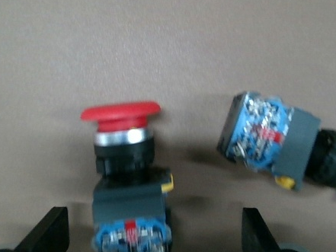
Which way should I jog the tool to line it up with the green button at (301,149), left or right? right
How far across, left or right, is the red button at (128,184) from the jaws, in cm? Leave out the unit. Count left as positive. 1.2
